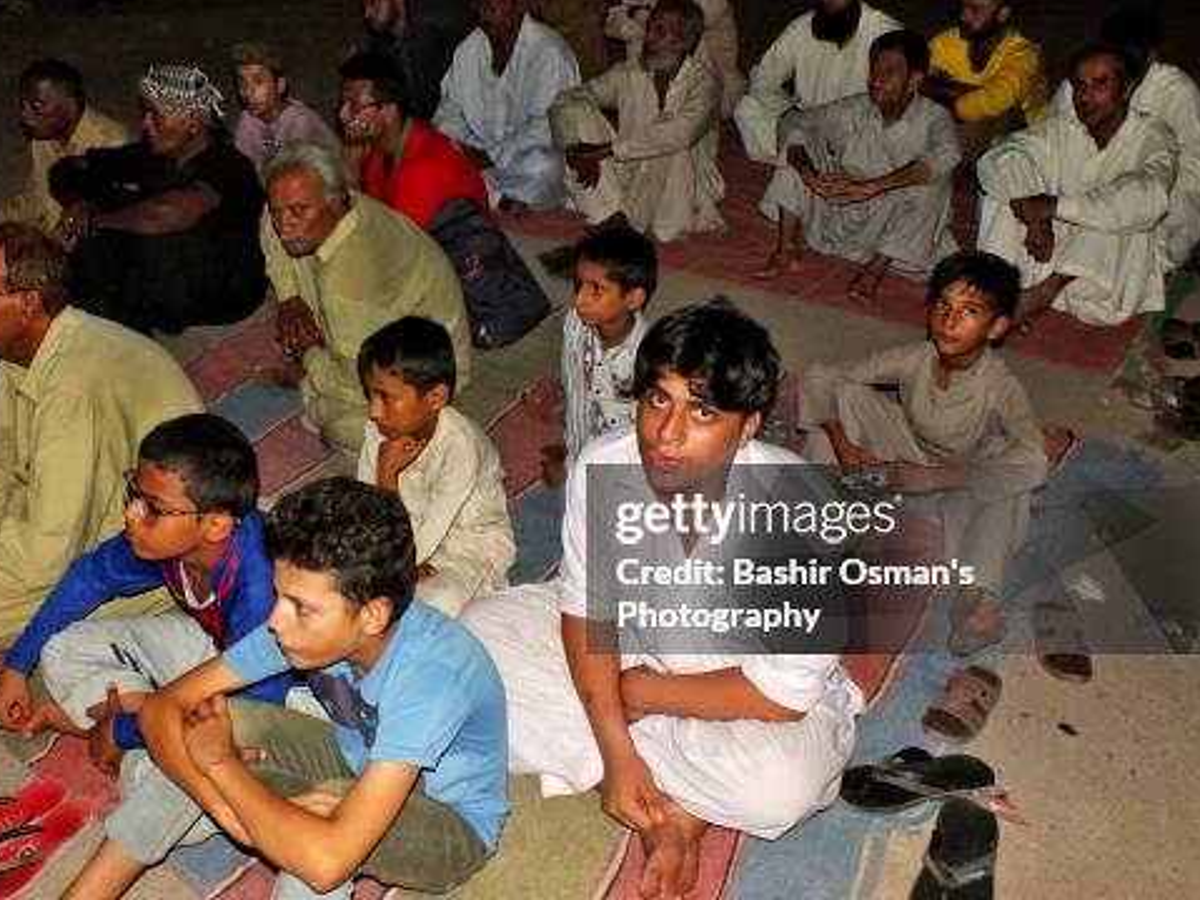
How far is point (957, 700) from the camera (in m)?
3.244
